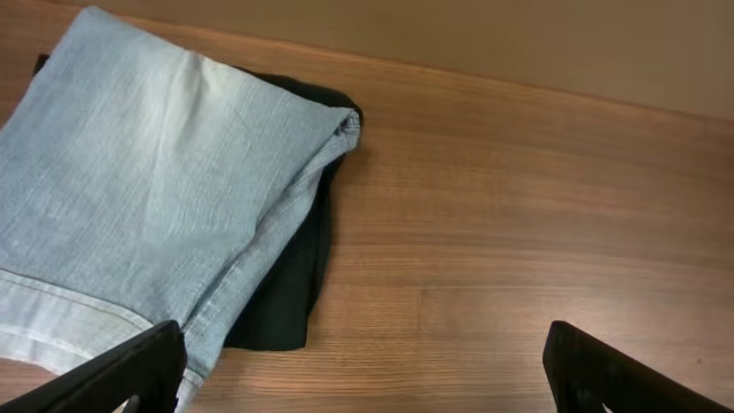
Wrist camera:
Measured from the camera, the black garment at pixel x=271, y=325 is 30 cm away.
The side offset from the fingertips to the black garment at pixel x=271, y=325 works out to 8 cm to the left.
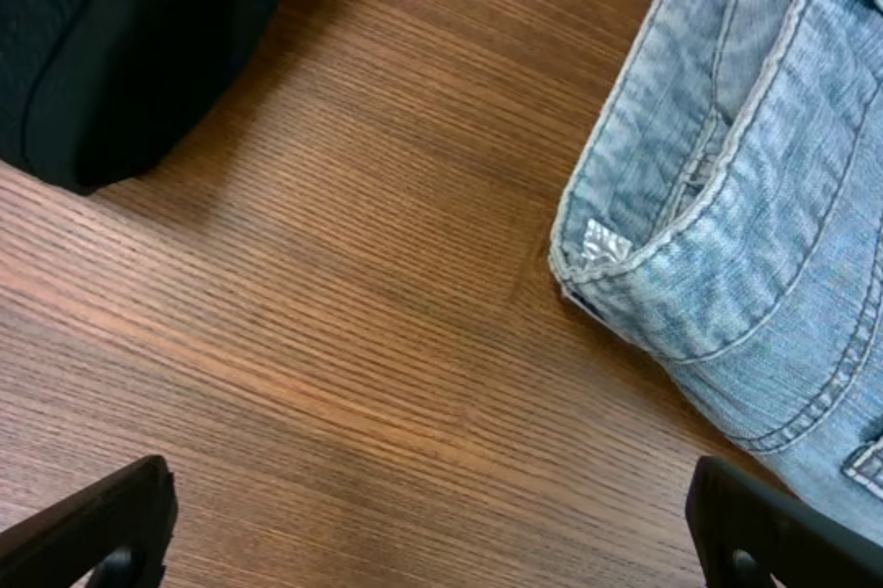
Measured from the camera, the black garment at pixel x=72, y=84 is 12 cm away.
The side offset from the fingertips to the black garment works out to 8 cm to the left.
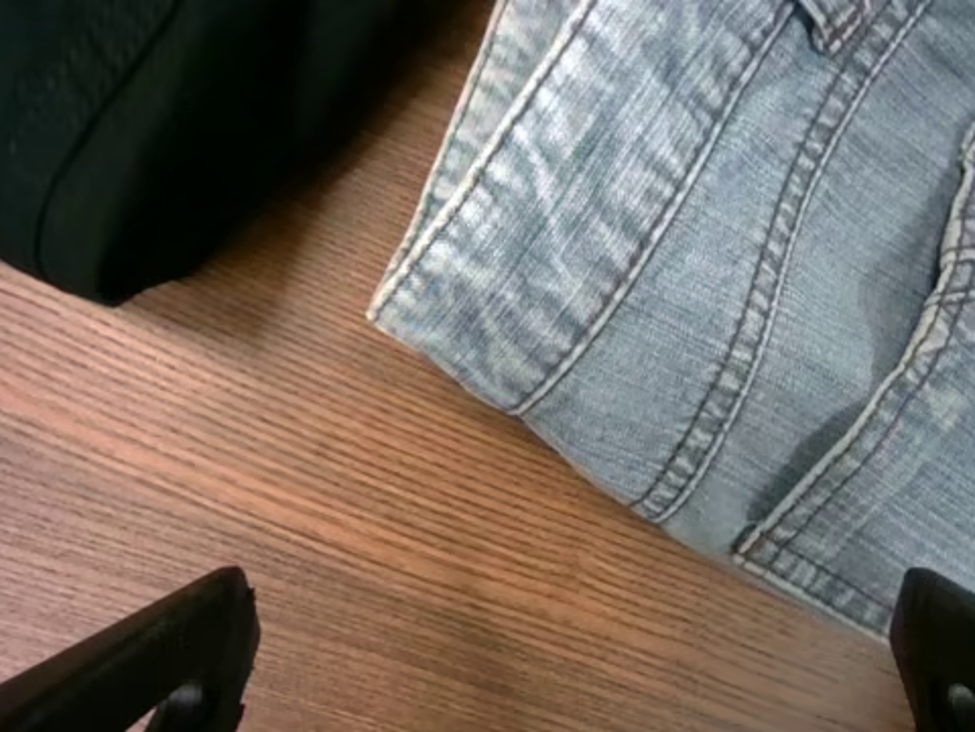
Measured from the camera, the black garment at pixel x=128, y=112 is 12 cm away.
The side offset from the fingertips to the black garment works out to 8 cm to the left.
